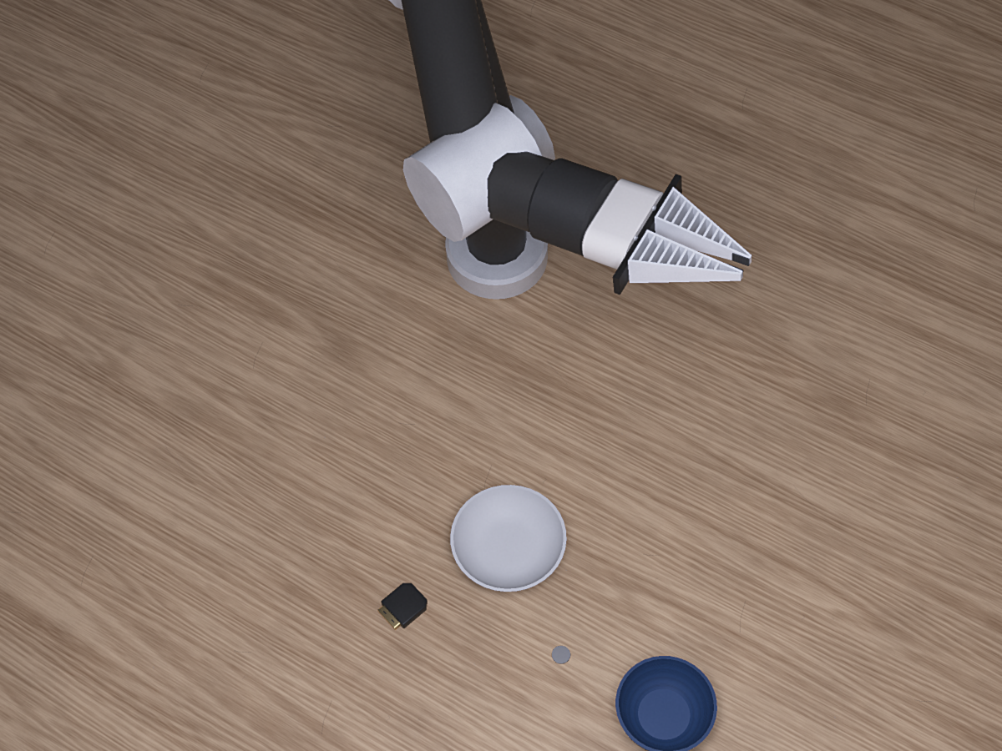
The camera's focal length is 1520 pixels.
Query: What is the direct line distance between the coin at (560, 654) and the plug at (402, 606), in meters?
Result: 0.16
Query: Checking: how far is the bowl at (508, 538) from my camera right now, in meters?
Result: 1.50
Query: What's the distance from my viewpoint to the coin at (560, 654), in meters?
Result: 1.44
